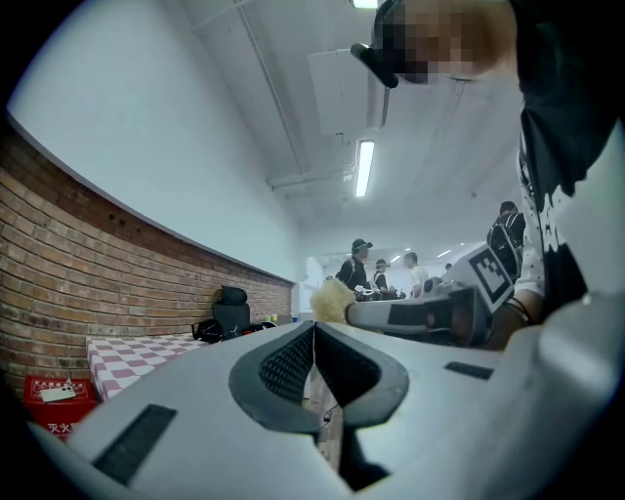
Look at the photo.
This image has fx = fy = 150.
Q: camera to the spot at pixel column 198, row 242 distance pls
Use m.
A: 0.953 metres
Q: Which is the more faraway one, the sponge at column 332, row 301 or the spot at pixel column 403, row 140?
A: The spot at pixel column 403, row 140
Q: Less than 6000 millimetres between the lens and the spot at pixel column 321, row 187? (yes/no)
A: Yes
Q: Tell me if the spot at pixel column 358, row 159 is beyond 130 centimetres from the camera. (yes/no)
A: Yes
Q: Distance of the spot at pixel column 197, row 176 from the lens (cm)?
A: 92.0 centimetres
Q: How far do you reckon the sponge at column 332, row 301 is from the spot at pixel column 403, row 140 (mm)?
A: 2952 millimetres
